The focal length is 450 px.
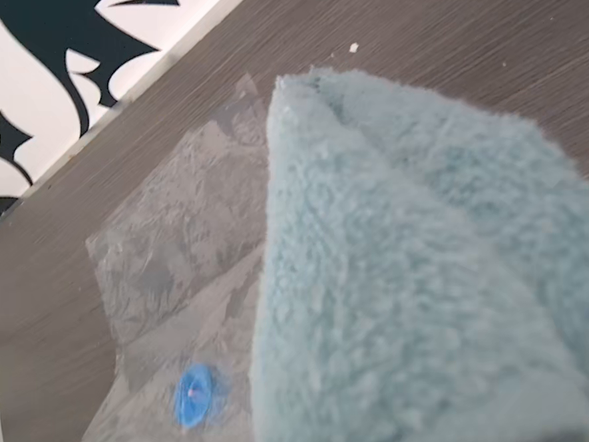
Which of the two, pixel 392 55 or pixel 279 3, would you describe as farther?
pixel 279 3

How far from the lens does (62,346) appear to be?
2.011 ft

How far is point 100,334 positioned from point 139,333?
0.267 ft

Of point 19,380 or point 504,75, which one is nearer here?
point 504,75

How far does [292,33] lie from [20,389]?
0.626 meters

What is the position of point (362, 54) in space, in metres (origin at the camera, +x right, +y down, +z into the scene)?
(0.054, -0.121, 0.354)

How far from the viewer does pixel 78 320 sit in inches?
23.21

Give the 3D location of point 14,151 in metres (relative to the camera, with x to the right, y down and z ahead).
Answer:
(-0.370, -0.085, 0.631)

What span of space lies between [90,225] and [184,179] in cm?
18.1

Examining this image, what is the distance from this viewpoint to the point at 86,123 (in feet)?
2.018

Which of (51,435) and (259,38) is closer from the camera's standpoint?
(259,38)

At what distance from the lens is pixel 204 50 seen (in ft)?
1.532

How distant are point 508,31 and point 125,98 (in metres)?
0.452

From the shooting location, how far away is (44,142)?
0.632m

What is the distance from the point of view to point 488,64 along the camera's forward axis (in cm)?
29.2

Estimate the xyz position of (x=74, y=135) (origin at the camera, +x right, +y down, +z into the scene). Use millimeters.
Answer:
(-291, -105, 629)

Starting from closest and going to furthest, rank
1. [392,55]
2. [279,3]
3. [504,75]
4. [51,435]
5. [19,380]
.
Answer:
[504,75] < [392,55] < [279,3] < [51,435] < [19,380]

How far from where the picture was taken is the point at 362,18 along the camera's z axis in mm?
356

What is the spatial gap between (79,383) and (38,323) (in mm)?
129

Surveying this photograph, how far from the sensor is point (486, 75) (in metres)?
0.292

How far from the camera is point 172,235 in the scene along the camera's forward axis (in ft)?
1.582

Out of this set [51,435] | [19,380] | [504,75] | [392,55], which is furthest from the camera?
[19,380]

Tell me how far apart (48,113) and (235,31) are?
28.6 cm
